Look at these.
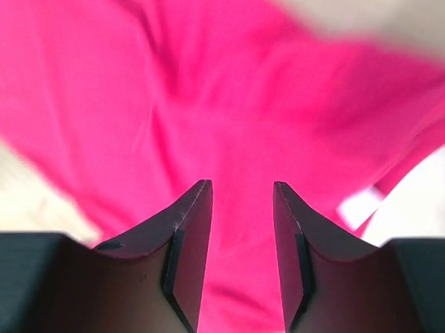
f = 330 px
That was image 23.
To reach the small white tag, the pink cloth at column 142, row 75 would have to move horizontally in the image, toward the right.
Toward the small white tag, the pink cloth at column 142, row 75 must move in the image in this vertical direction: down.
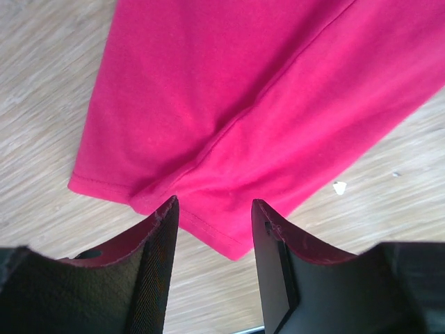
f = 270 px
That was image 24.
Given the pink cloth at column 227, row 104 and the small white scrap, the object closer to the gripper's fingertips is the pink cloth.
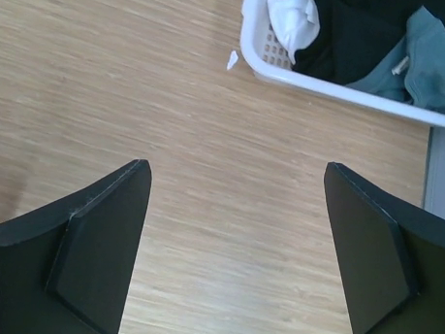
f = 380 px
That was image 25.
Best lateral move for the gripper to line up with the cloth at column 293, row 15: right.
